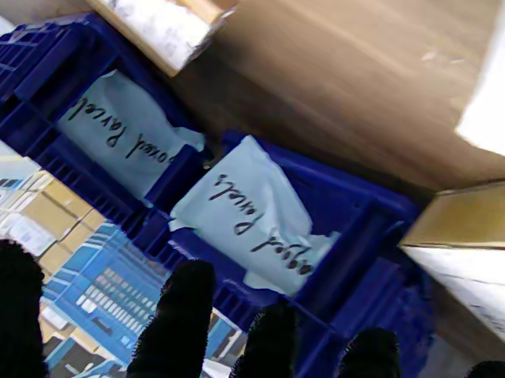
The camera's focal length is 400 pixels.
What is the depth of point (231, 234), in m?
0.32
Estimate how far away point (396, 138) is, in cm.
23.4
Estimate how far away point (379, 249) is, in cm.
26.4
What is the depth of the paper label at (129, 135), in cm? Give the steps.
True size ≈ 8.2 cm
Endpoints: (102, 166), (157, 104)
Apparent size = sqrt((157 - 102)^2 + (166 - 104)^2) = 83 px
Depth = focal length * true size / apparent size = 400 * 8.2 / 83 = 39.5 cm
